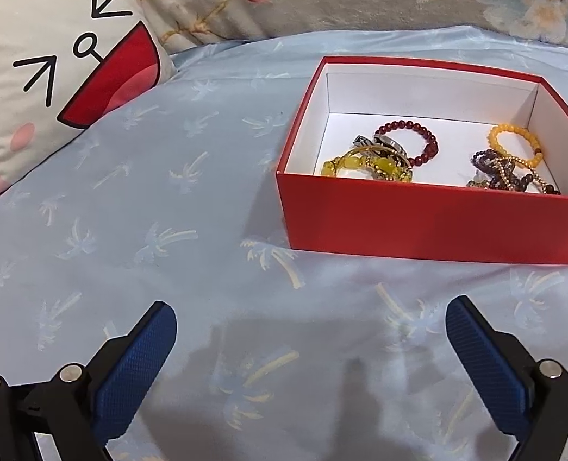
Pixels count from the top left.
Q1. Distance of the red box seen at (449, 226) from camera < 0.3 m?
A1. yes

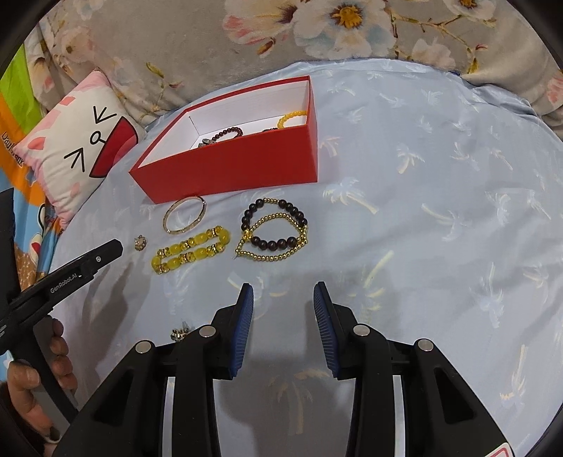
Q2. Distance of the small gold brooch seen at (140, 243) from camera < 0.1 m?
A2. no

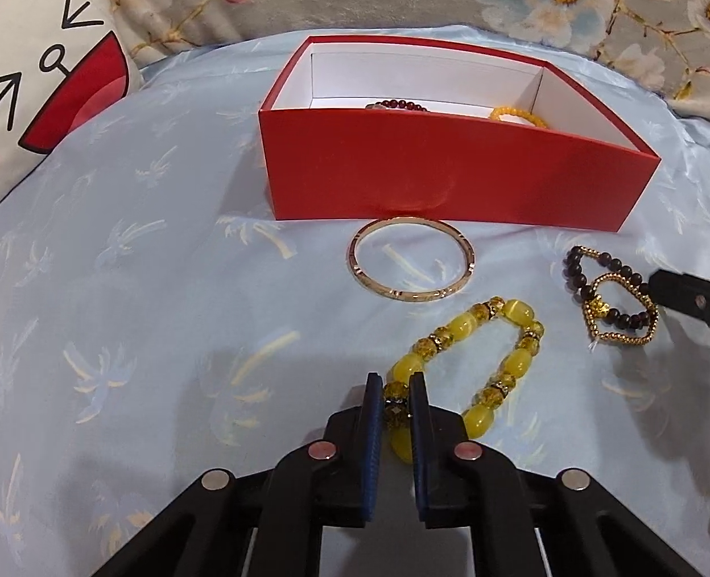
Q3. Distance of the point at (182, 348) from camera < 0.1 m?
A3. no

